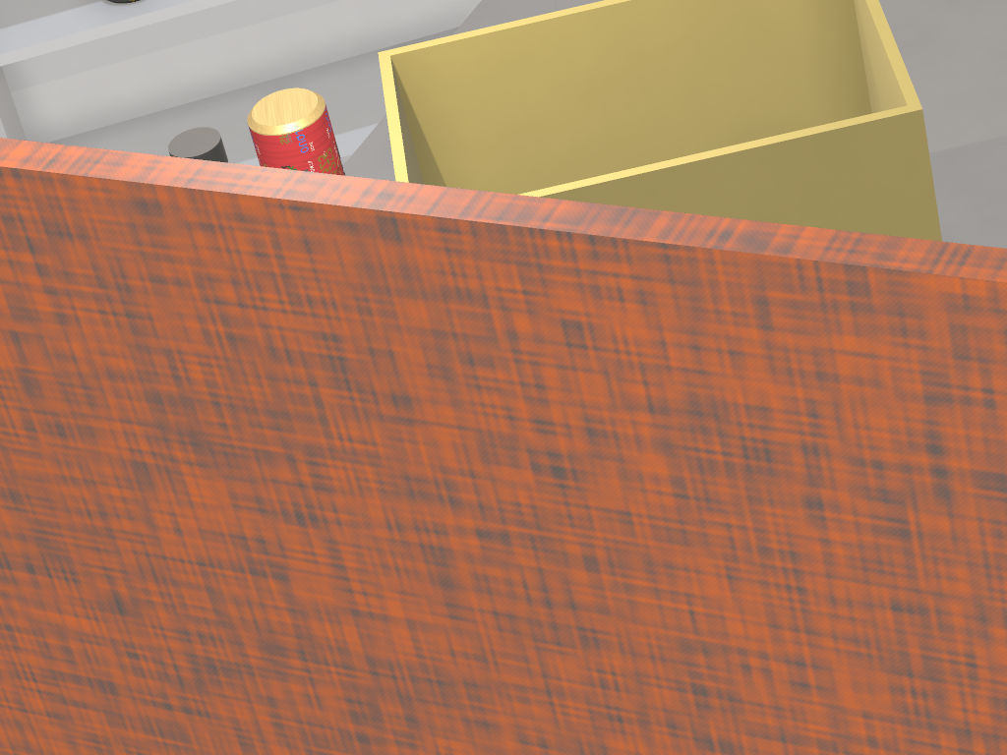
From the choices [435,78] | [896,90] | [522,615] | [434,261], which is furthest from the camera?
[435,78]

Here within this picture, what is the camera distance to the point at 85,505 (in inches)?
59.07

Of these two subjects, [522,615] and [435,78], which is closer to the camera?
[522,615]

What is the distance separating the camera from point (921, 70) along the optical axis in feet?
7.372

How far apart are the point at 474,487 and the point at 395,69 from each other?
2.153ft

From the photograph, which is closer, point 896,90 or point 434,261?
point 434,261

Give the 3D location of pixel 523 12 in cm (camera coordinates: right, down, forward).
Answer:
(1.5, -27.5, 242.3)

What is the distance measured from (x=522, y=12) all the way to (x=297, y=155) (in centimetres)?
37.1

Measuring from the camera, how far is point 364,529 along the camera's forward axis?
4.655 feet

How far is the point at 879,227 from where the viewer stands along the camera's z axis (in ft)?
6.064

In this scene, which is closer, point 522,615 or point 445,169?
point 522,615

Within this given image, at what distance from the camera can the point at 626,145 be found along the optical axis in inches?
79.77

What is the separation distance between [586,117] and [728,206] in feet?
0.681

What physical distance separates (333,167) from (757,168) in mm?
406

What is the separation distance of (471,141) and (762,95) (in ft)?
0.606

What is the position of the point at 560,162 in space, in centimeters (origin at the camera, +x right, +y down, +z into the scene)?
(3.6, -13.6, 202.9)

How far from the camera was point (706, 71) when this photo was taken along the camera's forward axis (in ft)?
6.564

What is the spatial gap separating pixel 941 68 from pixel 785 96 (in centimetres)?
26.4

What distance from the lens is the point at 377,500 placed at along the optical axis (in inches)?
55.22

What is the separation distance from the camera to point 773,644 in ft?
4.412

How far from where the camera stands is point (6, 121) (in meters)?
3.525

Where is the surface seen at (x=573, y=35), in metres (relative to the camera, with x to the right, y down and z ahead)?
(0.043, -0.210, 1.977)

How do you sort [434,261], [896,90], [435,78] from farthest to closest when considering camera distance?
[435,78], [896,90], [434,261]
